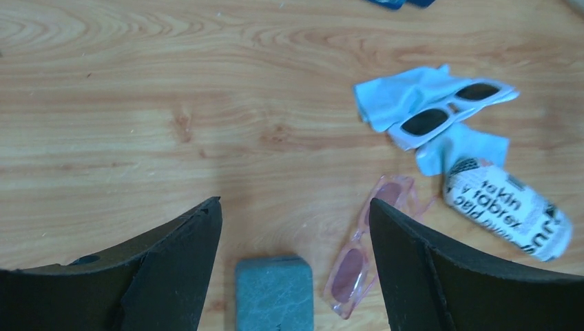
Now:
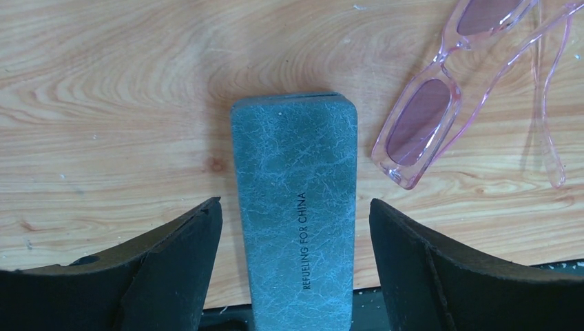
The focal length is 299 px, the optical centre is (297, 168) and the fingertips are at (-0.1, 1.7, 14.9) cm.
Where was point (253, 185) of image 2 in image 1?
[248, 319]
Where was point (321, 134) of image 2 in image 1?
[291, 284]
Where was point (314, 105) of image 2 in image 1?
[287, 267]
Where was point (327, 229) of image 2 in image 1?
out of view
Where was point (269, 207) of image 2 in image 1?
out of view
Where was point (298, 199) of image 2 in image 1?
[276, 329]
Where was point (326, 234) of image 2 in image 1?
out of view
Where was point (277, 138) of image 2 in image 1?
[265, 287]
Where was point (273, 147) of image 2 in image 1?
[262, 293]
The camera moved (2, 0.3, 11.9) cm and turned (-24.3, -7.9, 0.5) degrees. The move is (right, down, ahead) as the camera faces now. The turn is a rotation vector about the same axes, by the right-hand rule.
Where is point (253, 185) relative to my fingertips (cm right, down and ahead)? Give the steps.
Match in image 1: (248, 319)
Lens distortion: small
With the camera's turn undone = (248, 319) rotated by (24.3, 7.9, -0.5) degrees = (294, 180)
Disparity in x = 294 - 253 = 41 px
Pixels from centre = 294 - 297 = -3 px
Depth = (focal length * move right - pixels from centre * move ahead) / disparity = (299 * 2 - (-3) * 11.9) / 41 = (598 - (-35.7)) / 41 = 633.7 / 41 = 15.5 cm
Right of the camera = (x - centre x) * depth / focal length = (253 - 297) * 15.5 / 299 = -2.3 cm
Down from the camera = (y - centre y) * depth / focal length = (185 - 168) * 15.5 / 299 = 0.9 cm
Offset = (right, down, depth) - fingertips = (-2.3, 0.9, 15.5) - (-0.1, 1.7, 14.9) = (-2.2, -0.8, 0.6) cm
If I closed now, would that point be between the fingertips? maybe
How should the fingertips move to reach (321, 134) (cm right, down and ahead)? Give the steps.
Match in image 1: (291, 284)
Lens distortion: small
With the camera's turn undone = (291, 284) rotated by (24.3, 7.9, -0.5) degrees = (332, 152)
Disparity in y = 152 - 134 = 18 px
Pixels from centre = 152 - 168 = -16 px
Depth = (focal length * move down - pixels from centre * move ahead) / disparity = (299 * 0.3 - (-16) * 11.9) / 18 = (89.7 - (-190.4)) / 18 = 280.1 / 18 = 15.6 cm
Right of the camera = (x - centre x) * depth / focal length = (321 - 297) * 15.6 / 299 = 1.3 cm
Down from the camera = (y - centre y) * depth / focal length = (134 - 168) * 15.6 / 299 = -1.8 cm
Offset = (right, down, depth) - fingertips = (1.3, -1.8, 15.6) - (-0.1, 1.7, 14.9) = (1.4, -3.5, 0.7) cm
If I closed now, would that point be between the fingertips? no
